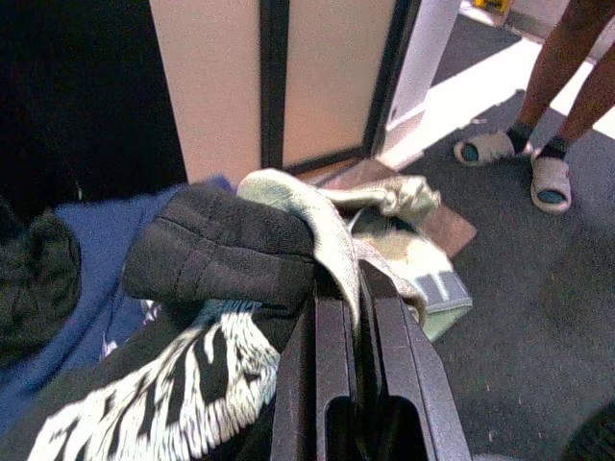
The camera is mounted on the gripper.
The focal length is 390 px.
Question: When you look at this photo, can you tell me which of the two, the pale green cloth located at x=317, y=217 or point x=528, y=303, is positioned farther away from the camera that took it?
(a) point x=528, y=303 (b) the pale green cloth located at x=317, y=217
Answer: a

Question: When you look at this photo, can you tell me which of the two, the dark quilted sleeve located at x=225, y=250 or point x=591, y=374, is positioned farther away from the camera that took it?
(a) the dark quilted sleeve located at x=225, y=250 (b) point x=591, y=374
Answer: b

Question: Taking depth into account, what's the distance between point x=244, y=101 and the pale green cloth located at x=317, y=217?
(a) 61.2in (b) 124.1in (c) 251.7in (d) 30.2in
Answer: d

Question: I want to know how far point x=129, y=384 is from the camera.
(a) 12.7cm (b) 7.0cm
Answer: a

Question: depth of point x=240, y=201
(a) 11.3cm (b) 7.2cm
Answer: a

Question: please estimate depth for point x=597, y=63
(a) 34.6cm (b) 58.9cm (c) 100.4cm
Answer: c

